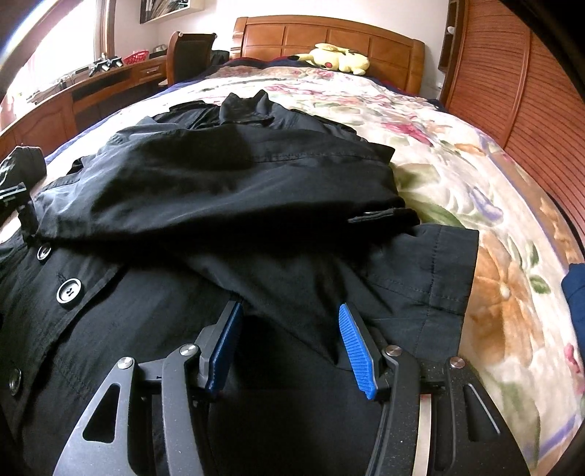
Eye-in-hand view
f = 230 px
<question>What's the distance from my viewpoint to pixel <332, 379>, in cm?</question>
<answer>In this image, the depth of pixel <332, 379> is roughly 9.3 centimetres.</answer>
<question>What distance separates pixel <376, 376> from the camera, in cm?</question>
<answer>Measured from the camera, pixel <376, 376> is 6.0 centimetres away.</answer>
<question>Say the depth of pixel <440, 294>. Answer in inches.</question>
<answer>The distance from the camera to pixel <440, 294> is 3.9 inches.</answer>
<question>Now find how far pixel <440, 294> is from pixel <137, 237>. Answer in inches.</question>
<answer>The estimated distance from pixel <440, 294> to pixel <137, 237> is 6.8 inches.</answer>
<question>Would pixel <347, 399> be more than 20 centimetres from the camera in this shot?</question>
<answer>No.</answer>
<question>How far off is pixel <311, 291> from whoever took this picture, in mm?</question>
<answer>The depth of pixel <311, 291> is 114 millimetres.</answer>
